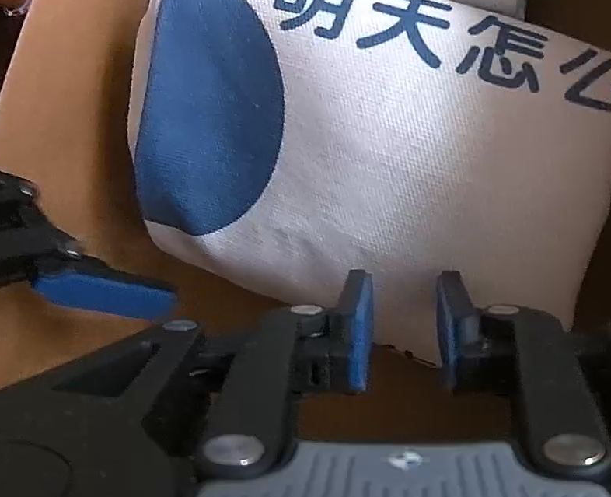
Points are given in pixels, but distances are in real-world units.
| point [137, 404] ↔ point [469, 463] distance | 1.7in. |
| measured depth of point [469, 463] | 2.4in. |
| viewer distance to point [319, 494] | 2.3in. |
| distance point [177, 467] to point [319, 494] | 0.6in. |
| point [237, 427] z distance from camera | 2.7in. |
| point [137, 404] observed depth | 2.9in. |
